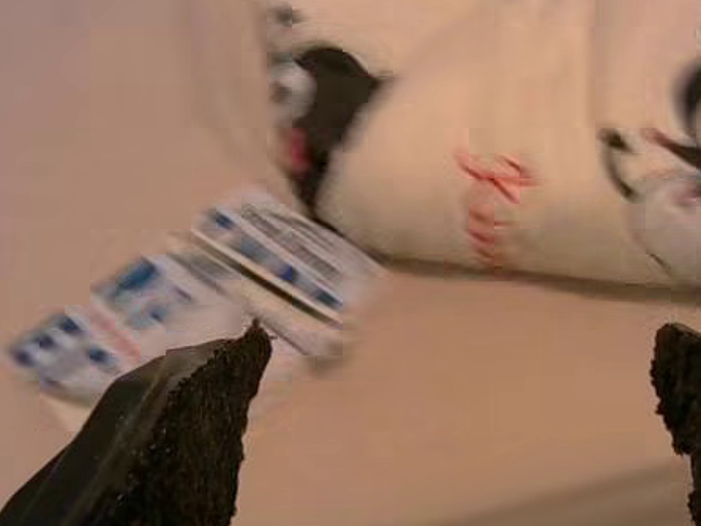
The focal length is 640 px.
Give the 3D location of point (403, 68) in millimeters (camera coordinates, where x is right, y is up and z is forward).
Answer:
(42, 149, 500)

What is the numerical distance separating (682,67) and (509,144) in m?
0.130

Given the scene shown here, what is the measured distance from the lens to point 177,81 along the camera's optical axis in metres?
0.589

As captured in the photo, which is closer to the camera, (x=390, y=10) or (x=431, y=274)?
(x=431, y=274)

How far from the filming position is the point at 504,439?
37.7cm

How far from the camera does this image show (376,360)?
40.8 cm

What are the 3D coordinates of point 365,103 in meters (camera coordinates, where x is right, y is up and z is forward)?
(0.012, 0.118, 0.482)

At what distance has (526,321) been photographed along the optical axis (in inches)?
16.41

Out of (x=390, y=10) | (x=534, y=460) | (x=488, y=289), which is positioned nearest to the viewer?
(x=534, y=460)

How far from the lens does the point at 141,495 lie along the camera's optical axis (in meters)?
0.065

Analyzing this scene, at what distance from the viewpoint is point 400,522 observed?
0.367 m

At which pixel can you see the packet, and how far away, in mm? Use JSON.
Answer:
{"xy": [198, 297], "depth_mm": 429}

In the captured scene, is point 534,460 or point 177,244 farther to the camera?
point 177,244

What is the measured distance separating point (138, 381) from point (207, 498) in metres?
0.018

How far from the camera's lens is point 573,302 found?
0.423 m

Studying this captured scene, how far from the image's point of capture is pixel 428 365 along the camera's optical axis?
404 mm

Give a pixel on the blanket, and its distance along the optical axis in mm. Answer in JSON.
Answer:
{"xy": [646, 116], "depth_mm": 392}

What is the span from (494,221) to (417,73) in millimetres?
130

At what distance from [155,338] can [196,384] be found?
0.346 m
